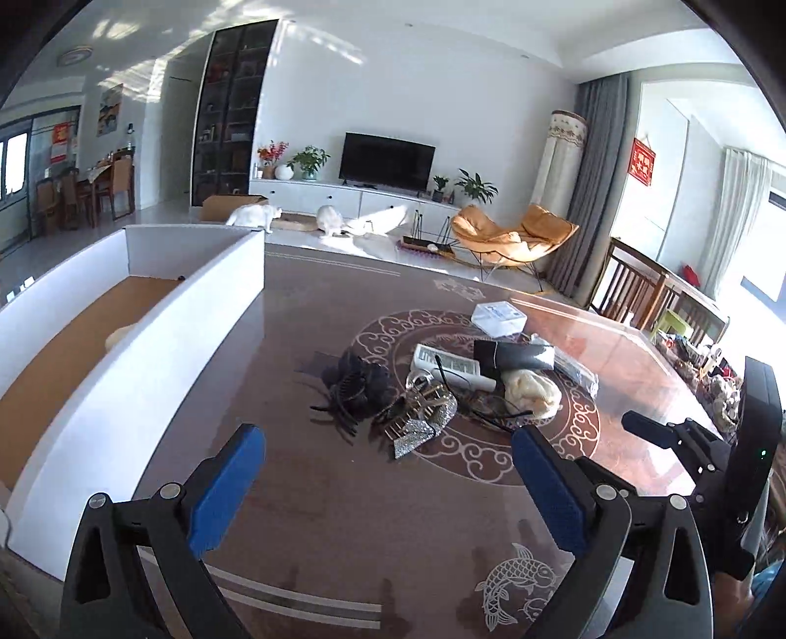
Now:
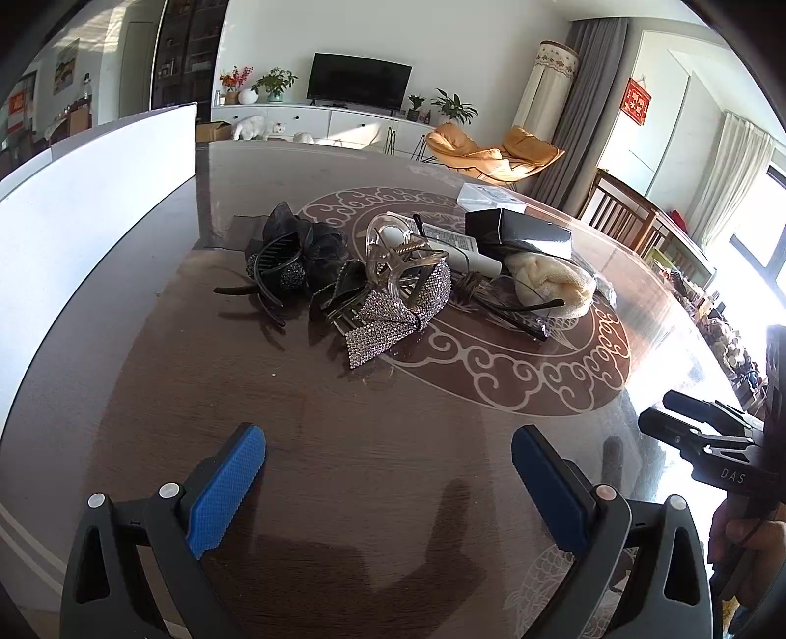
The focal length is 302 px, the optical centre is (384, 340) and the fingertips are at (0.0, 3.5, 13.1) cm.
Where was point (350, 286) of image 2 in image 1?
[396, 409]
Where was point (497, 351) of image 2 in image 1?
[485, 446]
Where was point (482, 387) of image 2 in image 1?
[471, 469]
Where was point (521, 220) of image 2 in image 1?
[511, 348]
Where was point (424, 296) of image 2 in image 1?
[439, 416]
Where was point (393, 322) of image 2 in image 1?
[420, 433]
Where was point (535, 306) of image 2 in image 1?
[514, 415]
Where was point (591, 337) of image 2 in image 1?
[563, 428]
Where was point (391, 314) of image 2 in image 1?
[419, 429]
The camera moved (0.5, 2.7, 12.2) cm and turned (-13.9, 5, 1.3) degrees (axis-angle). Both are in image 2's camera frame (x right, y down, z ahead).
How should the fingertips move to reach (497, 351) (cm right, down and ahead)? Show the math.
In image 1: (485, 446)
Lens distortion: too large to triangulate
Depth by eye ~ 18.9 cm
Right of the camera ~ 7.4 cm
Down from the camera ~ 0.7 cm
Offset = (right, down, depth) - fingertips = (7.4, 0.7, 18.9) - (0.0, 3.5, 13.1) = (7.4, -2.8, 5.8) cm
Between the fingers? no
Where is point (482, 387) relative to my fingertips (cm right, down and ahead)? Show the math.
In image 1: (471, 469)
Lens distortion: too large to triangulate
Depth by eye ~ 16.4 cm
Right of the camera ~ 5.5 cm
Down from the camera ~ 2.7 cm
Offset = (right, down, depth) - fingertips = (5.5, 2.7, 16.4) - (0.0, 3.5, 13.1) = (5.5, -0.8, 3.3) cm
Between the fingers? no
